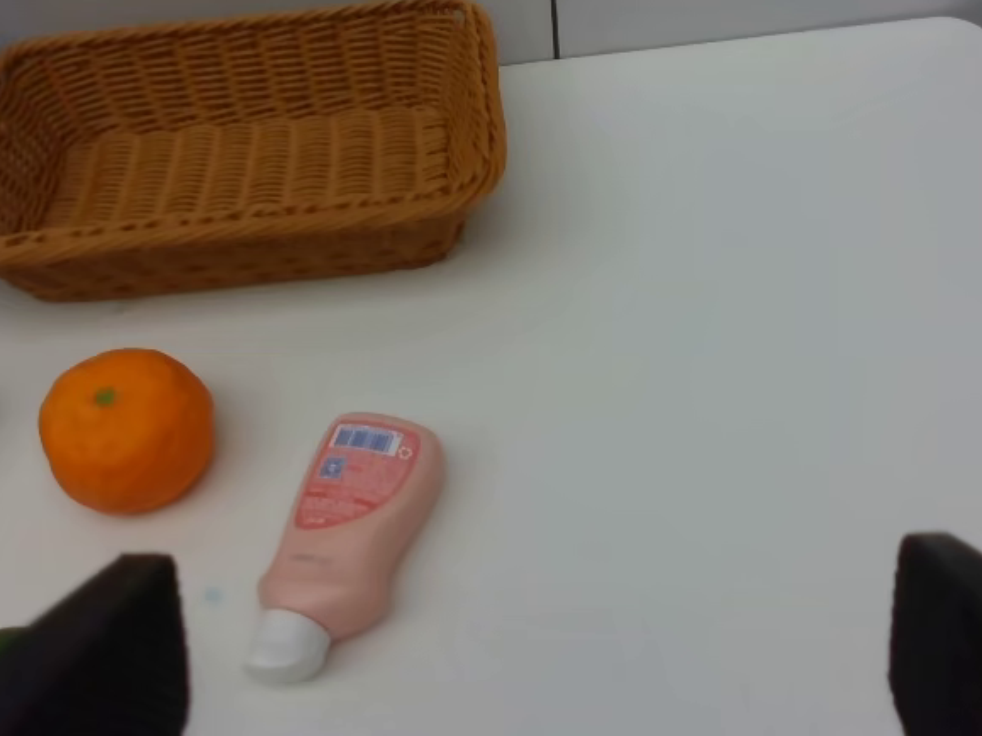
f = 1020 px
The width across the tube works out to 5 centimeters.
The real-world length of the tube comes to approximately 11 centimeters.
